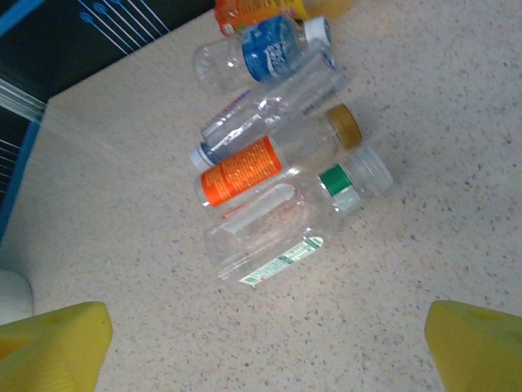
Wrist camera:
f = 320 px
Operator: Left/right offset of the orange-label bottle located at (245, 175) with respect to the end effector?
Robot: left by 0.017 m
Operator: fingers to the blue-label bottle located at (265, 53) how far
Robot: 0.309 m
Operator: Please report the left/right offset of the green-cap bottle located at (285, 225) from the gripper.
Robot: right by 0.017 m
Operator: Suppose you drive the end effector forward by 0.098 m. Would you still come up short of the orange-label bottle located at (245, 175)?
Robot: yes
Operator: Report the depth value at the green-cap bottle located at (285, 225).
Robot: 0.262 m
